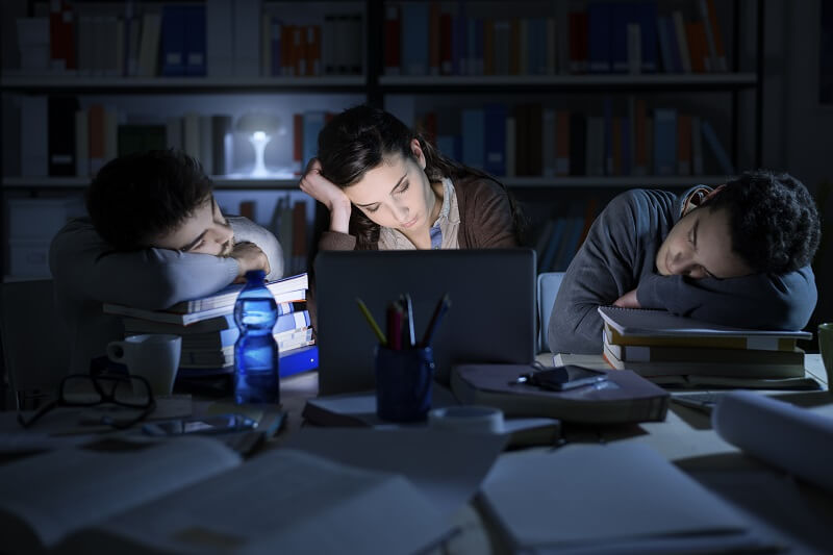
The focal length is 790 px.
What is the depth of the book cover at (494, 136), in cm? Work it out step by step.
Edge pixels: (495, 104), (495, 176)
Physical span across the view ≈ 28.4 cm
Span in pixels = 176 - 104 = 72 px
Depth = focal length × physical span / span in pixels = 790 × 28.4 / 72 = 311.6 cm
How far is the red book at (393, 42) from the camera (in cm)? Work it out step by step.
Edge pixels: (392, 4), (392, 73)
Physical span across the view ≈ 27.4 cm
Span in pixels = 73 - 4 = 69 px
Depth = focal length × physical span / span in pixels = 790 × 27.4 / 69 = 313.7 cm
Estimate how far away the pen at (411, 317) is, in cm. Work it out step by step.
Edge pixels: (408, 293), (413, 346)
Physical span across the view ≈ 6.0 cm
Span in pixels = √((413 - 408)² + (346 - 293)²) = 53 px
Depth = focal length × physical span / span in pixels = 790 × 6.0 / 53 = 89.4 cm
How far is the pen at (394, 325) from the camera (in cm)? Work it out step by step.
Edge pixels: (395, 301), (395, 349)
Physical span across the view ≈ 5.4 cm
Span in pixels = 349 - 301 = 48 px
Depth = focal length × physical span / span in pixels = 790 × 5.4 / 48 = 88.9 cm
